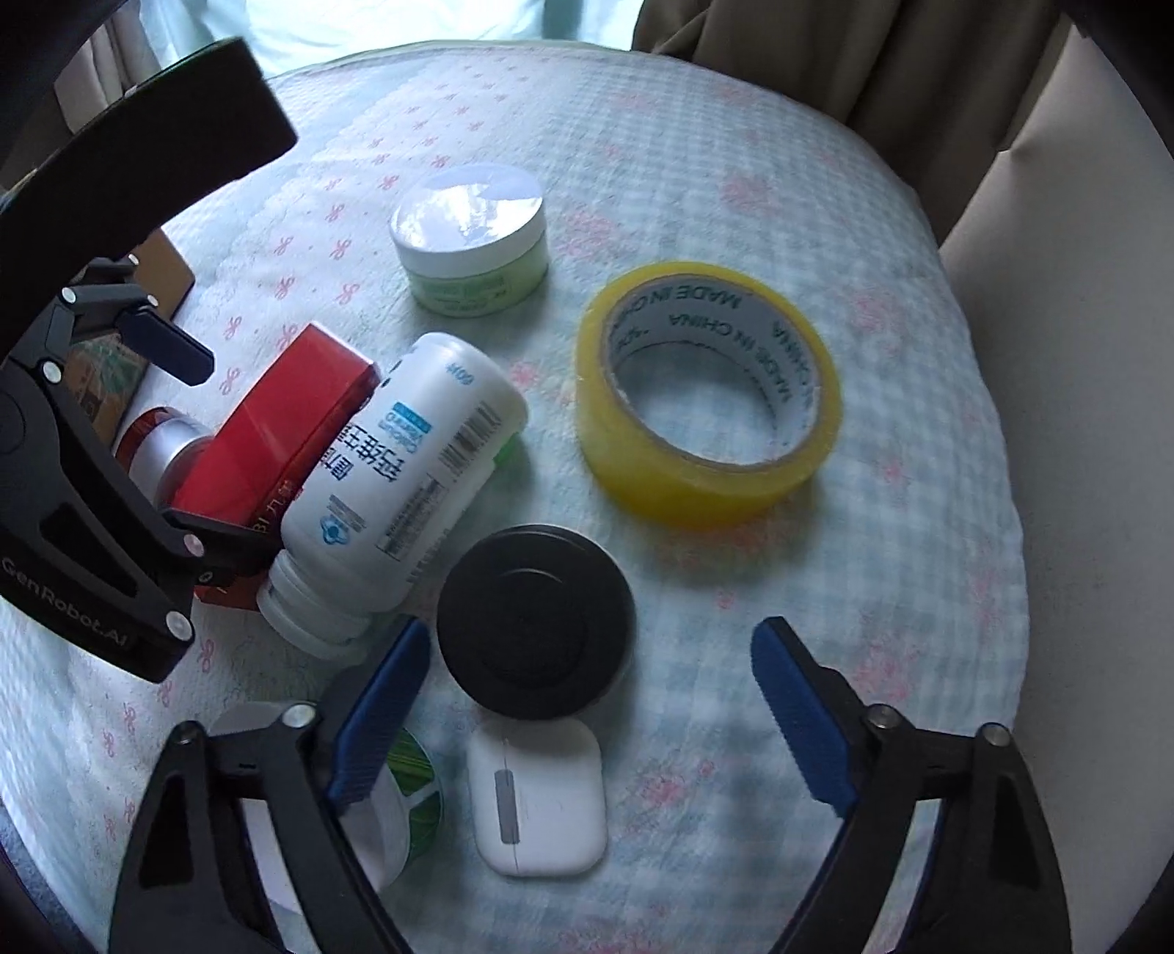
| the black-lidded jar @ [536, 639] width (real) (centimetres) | 6 |
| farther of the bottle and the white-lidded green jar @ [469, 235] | white-lidded green jar |
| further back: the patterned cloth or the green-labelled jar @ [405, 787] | patterned cloth |
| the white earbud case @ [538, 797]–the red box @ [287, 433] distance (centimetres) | 15 |
